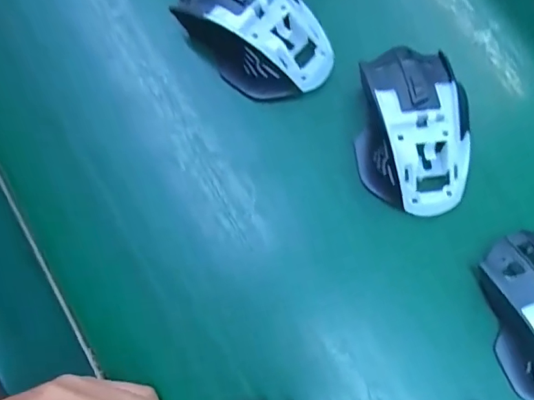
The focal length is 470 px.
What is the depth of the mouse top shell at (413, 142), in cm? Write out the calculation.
Endpoints: (414, 50), (414, 216)
True span ≈ 10.7 cm
Apparent span = 216 − 50 = 166 px
Distance = focal length × true span / apparent span = 470 × 10.7 / 166 = 30.3 cm
